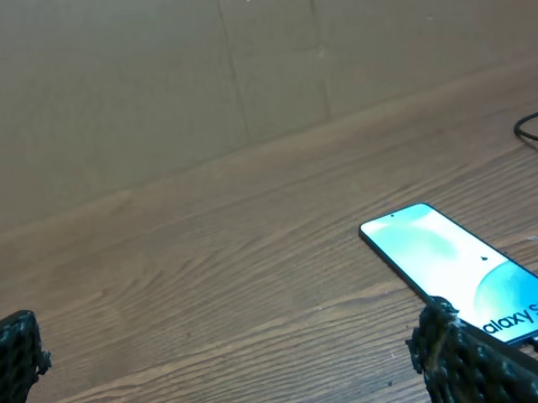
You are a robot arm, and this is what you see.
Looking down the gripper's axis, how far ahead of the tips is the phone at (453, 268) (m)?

0.165 m

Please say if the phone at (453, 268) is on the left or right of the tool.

right

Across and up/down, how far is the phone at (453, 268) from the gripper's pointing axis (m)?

right: 0.188 m, down: 0.101 m

